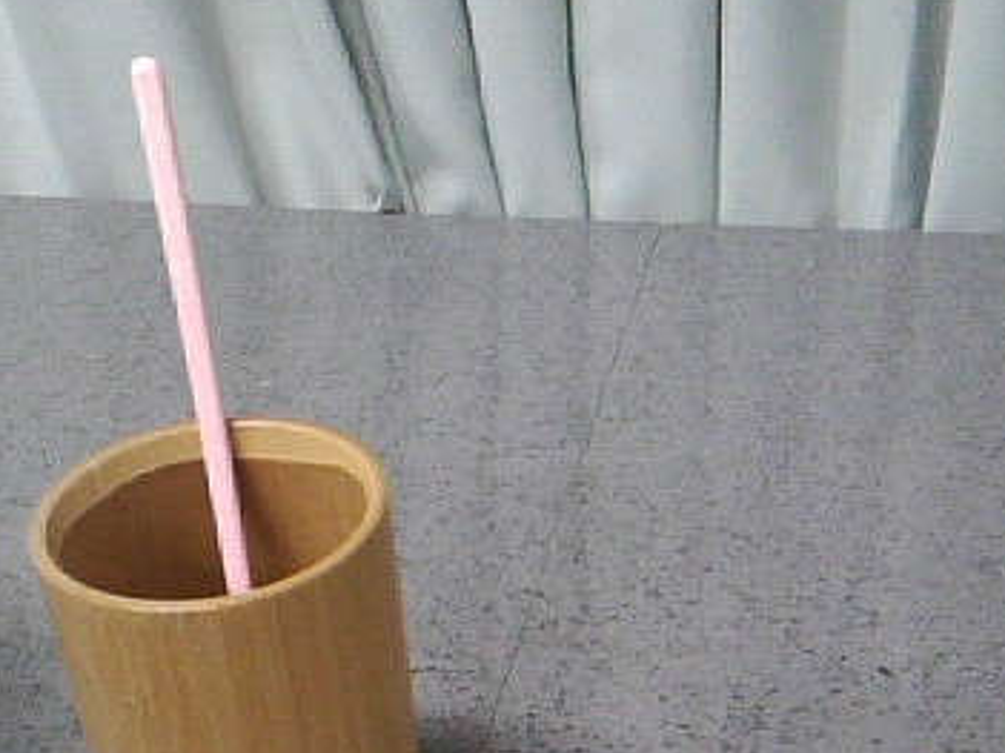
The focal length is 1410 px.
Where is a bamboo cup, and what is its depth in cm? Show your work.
Pixel: (247, 720)
Endpoints: (87, 730), (411, 692)
Span in pixels = sqrt((411 - 87)^2 + (730 - 692)^2) = 326 px
Actual span ≈ 7.6 cm
Depth = focal length * actual span / span in pixels = 1410 * 7.6 / 326 = 32.9 cm
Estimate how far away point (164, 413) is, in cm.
63.0
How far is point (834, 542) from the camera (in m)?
0.525
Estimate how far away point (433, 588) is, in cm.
51.4
